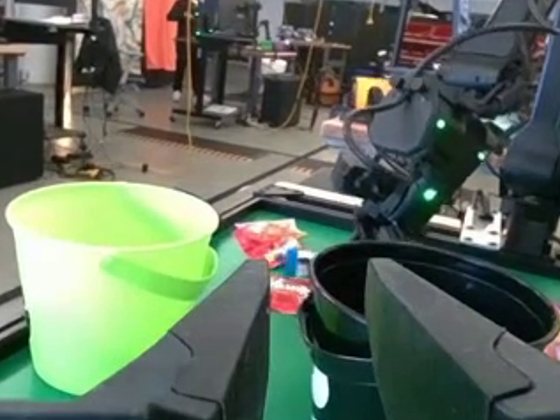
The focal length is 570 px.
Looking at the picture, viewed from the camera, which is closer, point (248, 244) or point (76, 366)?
point (76, 366)

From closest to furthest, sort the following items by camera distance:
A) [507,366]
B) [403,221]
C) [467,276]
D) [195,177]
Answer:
[507,366]
[467,276]
[403,221]
[195,177]

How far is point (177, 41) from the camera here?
4795mm

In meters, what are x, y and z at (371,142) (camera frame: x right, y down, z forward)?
(0.081, -0.060, 0.506)

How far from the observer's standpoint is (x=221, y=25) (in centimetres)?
494.4

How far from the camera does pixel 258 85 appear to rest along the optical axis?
199.77 inches

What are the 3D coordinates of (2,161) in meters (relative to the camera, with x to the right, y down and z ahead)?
(-1.591, -0.279, 3.240)

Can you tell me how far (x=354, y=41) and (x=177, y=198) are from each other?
4763 millimetres

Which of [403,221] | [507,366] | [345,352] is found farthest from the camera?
[403,221]

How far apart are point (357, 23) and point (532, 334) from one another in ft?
16.02

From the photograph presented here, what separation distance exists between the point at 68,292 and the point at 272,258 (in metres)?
0.31

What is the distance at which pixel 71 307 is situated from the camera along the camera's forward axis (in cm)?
35.1

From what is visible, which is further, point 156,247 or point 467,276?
point 467,276

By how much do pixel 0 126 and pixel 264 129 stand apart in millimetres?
2516

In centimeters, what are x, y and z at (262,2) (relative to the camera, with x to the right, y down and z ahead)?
(-16.3, -188.8, 513.7)

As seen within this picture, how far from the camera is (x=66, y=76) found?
369.3cm

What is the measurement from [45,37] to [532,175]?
350.1 centimetres

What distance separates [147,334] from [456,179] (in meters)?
0.32

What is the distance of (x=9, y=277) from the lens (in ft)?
7.55

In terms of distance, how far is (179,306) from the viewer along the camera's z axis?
38.4 cm

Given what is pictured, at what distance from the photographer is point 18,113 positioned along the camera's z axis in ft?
10.66

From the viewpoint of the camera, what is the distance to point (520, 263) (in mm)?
702

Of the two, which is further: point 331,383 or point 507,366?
point 331,383
